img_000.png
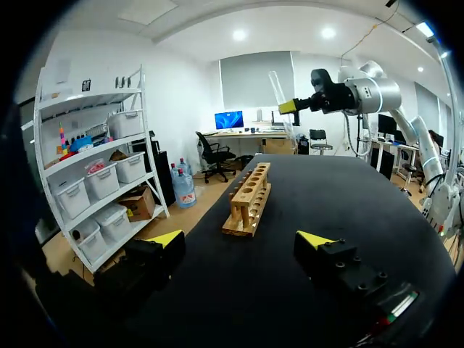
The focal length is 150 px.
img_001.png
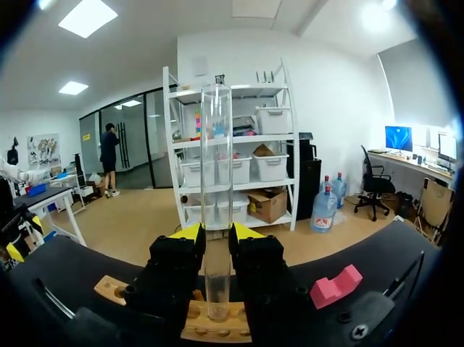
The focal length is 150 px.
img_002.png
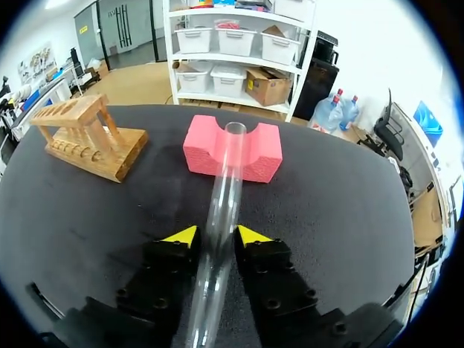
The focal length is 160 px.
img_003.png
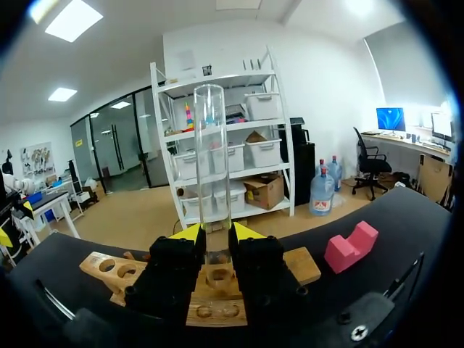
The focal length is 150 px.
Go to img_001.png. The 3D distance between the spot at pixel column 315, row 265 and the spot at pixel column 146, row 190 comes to 3.54 m.
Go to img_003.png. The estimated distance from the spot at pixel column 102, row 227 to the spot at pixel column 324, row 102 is 3.63 m.
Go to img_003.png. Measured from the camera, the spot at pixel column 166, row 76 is 1.51 m away.
